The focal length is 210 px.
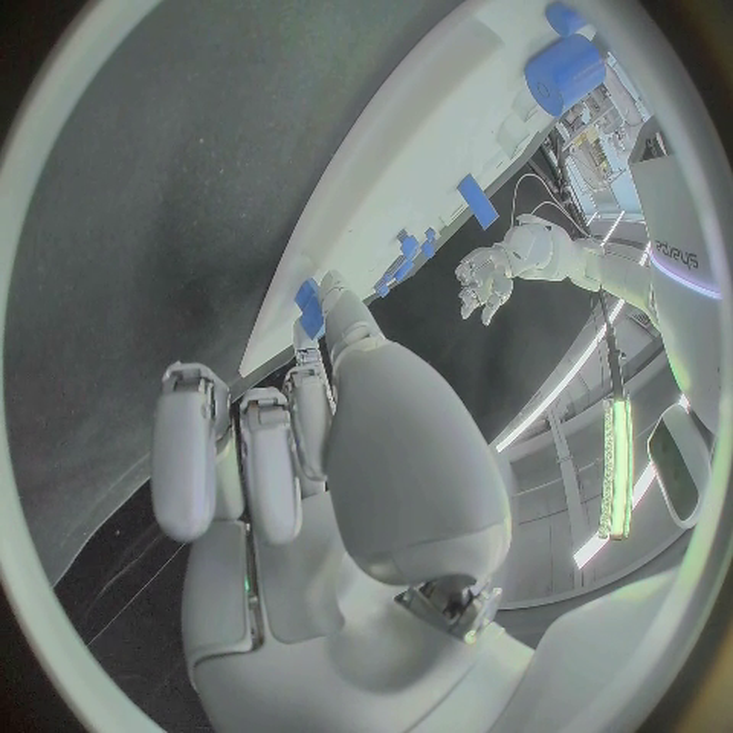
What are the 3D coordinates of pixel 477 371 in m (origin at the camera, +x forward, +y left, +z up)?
(1.116, -0.708, -0.027)

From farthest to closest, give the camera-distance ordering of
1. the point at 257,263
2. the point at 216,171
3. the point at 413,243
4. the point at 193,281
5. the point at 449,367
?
the point at 449,367 > the point at 413,243 > the point at 257,263 > the point at 193,281 > the point at 216,171

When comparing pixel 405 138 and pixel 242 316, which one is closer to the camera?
pixel 405 138

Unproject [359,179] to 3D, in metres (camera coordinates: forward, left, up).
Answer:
(0.064, 0.000, 0.055)

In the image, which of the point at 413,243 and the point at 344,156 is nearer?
the point at 344,156

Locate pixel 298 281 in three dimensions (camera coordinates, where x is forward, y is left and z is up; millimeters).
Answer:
(109, 34, 38)

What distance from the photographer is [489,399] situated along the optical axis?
3.768ft

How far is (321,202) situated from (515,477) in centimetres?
354.0

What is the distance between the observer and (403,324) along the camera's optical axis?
3.536 feet

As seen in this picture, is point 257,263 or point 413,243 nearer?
point 257,263

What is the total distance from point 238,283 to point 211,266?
20mm

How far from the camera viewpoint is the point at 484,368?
3.636 feet

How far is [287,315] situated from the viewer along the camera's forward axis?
13.8 cm

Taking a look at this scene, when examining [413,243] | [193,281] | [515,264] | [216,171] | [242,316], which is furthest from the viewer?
[515,264]

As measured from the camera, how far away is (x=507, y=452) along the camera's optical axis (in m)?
2.512

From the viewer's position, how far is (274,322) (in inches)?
5.11

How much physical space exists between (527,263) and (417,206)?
0.337 m

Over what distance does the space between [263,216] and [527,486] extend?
356.2cm

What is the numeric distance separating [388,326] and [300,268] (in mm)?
1007

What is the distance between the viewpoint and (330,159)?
62 millimetres

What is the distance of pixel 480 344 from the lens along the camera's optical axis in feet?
3.533

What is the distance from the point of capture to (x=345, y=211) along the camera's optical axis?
0.240 ft

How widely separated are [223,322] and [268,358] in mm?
95
